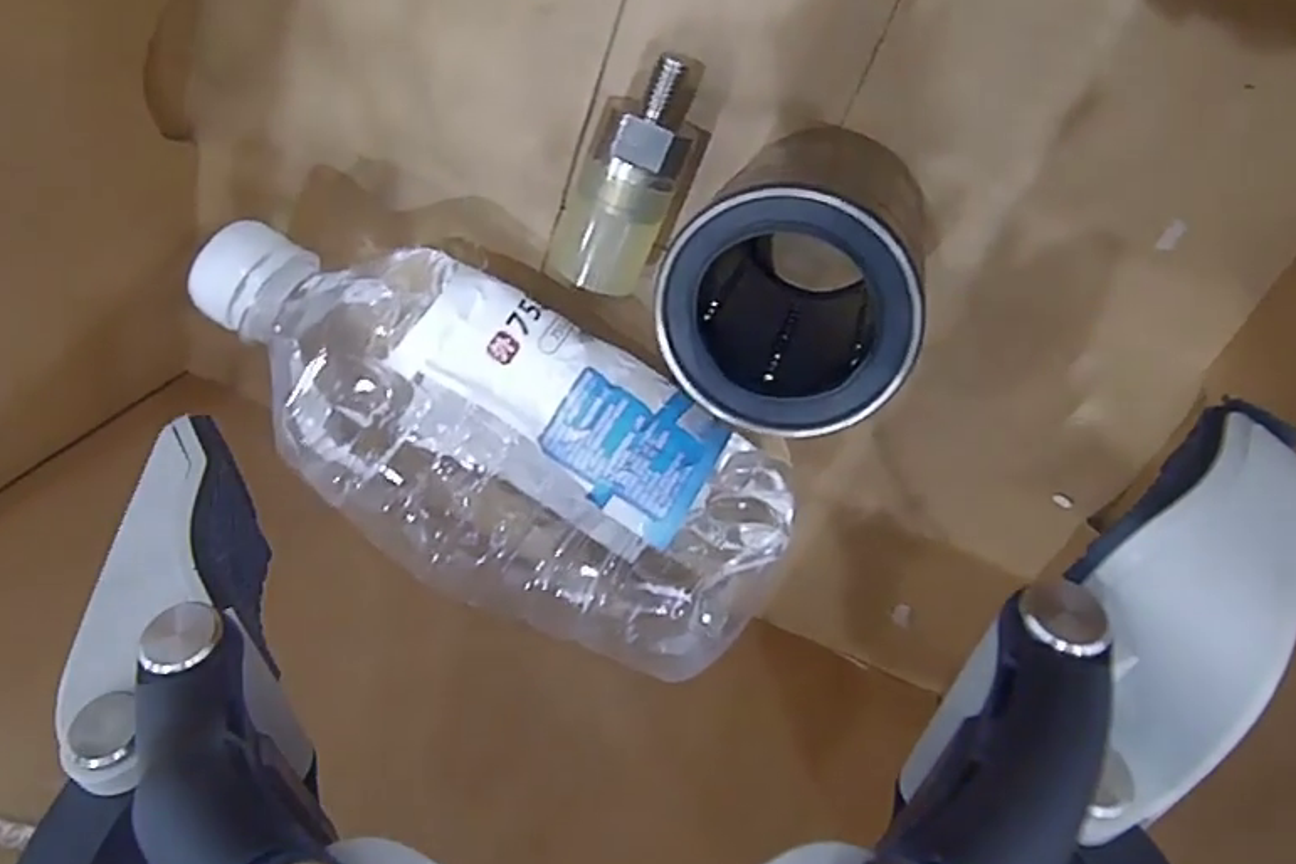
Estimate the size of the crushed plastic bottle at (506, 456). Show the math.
Physical size: about 18.5 cm
Endpoints: (191, 270), (758, 605)
Size in pixels = sqrt((758 - 191)^2 + (605 - 270)^2) = 659 px
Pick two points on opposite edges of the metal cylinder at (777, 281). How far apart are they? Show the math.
Physical size: about 4.9 cm
Endpoints: (658, 281), (923, 281)
Size in pixels = 923 - 658 = 265 px
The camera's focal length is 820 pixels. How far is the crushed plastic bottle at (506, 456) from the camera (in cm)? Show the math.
Distance from the camera = focal length * physical size / size in pixels = 820 * 18.5 / 659 = 23.0 cm
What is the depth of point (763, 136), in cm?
21.0
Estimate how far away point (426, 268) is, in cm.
21.7
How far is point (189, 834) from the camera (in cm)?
6.5
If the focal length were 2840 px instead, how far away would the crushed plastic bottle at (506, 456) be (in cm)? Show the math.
Distance from the camera = focal length * physical size / size in pixels = 2840 * 18.5 / 659 = 79.7 cm
